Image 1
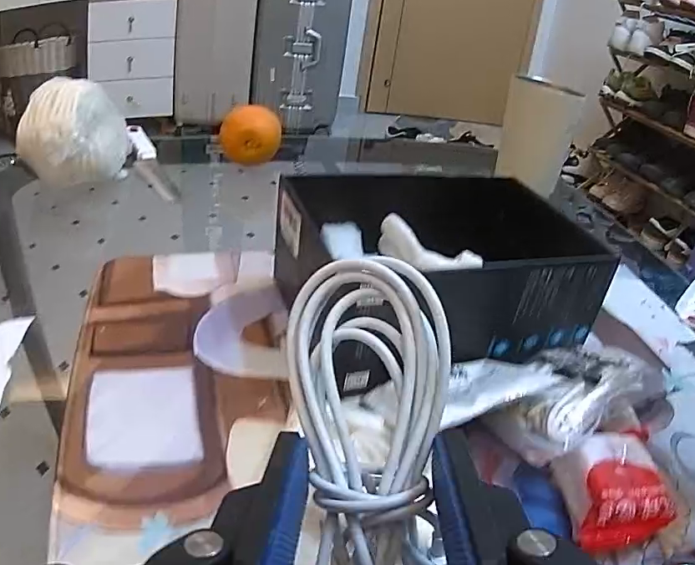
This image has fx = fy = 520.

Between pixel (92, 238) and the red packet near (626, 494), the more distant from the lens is pixel (92, 238).
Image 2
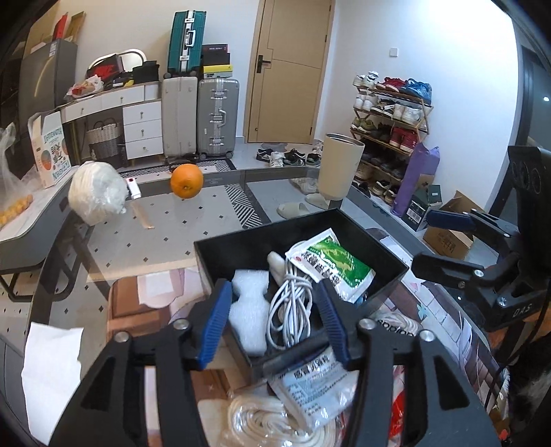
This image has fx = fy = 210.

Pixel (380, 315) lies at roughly 21 cm from the camera.
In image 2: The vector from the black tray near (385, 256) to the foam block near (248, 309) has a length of 15 cm.
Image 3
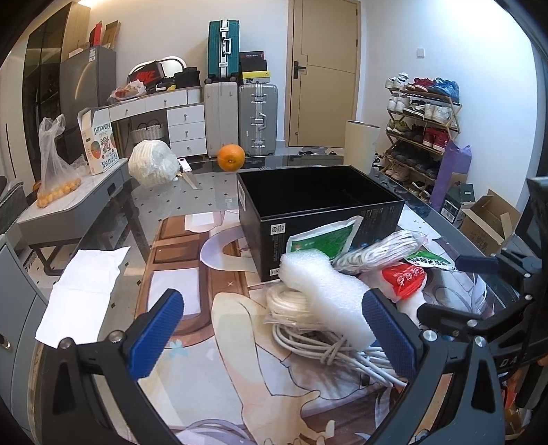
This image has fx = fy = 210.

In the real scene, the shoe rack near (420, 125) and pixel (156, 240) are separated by 194 cm, point to point.
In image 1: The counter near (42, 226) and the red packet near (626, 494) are 45 cm apart.
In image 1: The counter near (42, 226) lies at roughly 38 cm from the camera.
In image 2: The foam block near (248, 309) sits 18 cm from the camera.
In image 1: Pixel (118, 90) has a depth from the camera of 175 cm.
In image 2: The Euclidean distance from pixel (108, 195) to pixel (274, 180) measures 37 cm.
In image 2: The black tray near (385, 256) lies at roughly 20 cm from the camera.
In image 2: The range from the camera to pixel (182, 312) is 20 cm.
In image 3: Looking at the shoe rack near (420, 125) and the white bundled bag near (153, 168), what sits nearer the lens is the white bundled bag.
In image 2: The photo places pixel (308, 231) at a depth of 25 cm.
